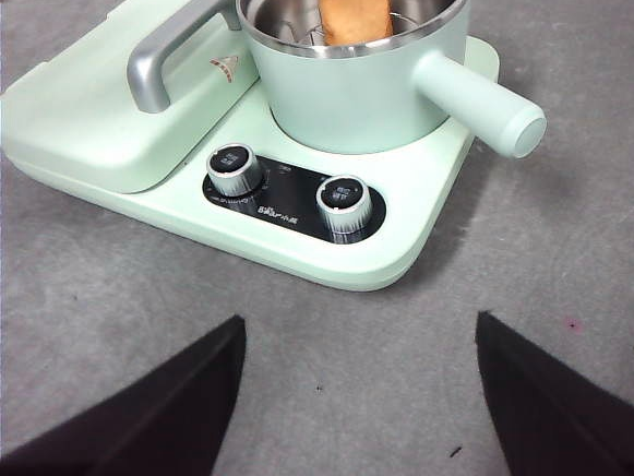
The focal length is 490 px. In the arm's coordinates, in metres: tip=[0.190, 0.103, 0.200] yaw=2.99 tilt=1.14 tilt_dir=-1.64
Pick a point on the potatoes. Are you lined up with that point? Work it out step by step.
Potatoes: pixel (355, 1)
Spot straight below the gripper: below the picture
Gap right in the picture ≈ -0.009 m
Gap up in the picture ≈ 0.264 m
Picture right, in the arm's axes = (cos(yaw), sin(yaw)) = (cos(2.99), sin(2.99)) = (-0.989, 0.151)
Picture up, in the arm's axes = (-sin(yaw), cos(yaw)) = (-0.151, -0.989)
Move = gap right * picture right + gap up * picture up = -0.009 * (-0.989, 0.151) + 0.264 * (-0.151, -0.989) = (-0.031, -0.262) m
New position = tip + move = (0.190, 0.103) + (-0.031, -0.262) = (0.159, -0.159) m
Length of the move = sqrt((-0.031)^2 + (-0.262)^2) = 0.264 m
Lined up (within 0.02 m)? 0.264 >= 0.02, so no
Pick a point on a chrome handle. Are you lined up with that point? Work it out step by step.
Chrome handle: pixel (164, 37)
Spot straight below the gripper: below the picture
Gap right in the picture ≈ -0.144 m
Gap up in the picture ≈ 0.260 m
Picture right, in the arm's axes = (cos(yaw), sin(yaw)) = (cos(2.99), sin(2.99)) = (-0.989, 0.151)
Picture up, in the arm's axes = (-sin(yaw), cos(yaw)) = (-0.151, -0.989)
Move = gap right * picture right + gap up * picture up = -0.144 * (-0.989, 0.151) + 0.260 * (-0.151, -0.989) = (0.103, -0.279) m
New position = tip + move = (0.190, 0.103) + (0.103, -0.279) = (0.293, -0.176) m
Length of the move = sqrt(0.103^2 + (-0.279)^2) = 0.297 m
Lined up (within 0.02 m)? 0.297 >= 0.02, so no
